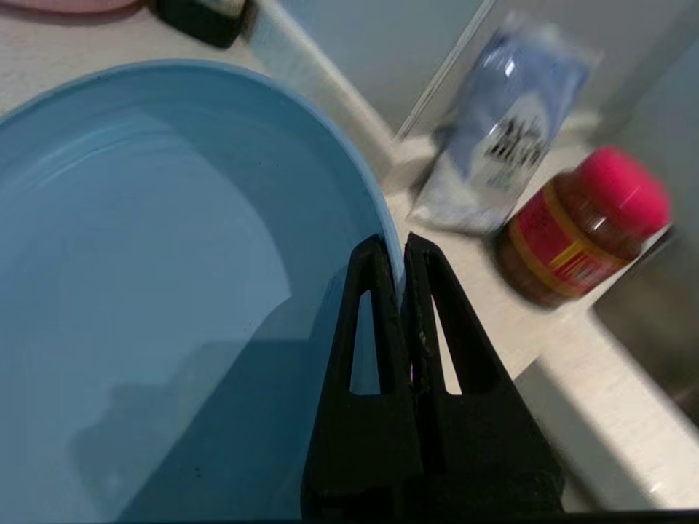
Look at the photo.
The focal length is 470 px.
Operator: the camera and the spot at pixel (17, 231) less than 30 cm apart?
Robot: Yes
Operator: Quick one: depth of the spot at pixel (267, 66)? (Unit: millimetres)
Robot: Approximately 416 mm
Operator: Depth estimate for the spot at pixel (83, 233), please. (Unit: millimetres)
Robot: Approximately 205 mm
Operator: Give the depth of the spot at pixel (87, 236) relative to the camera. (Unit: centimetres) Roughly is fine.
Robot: Approximately 20 cm
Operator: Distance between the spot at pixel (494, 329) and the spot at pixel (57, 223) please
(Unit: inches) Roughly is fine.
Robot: Approximately 11 in
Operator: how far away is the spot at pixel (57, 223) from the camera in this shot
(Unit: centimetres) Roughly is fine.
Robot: Approximately 21 cm
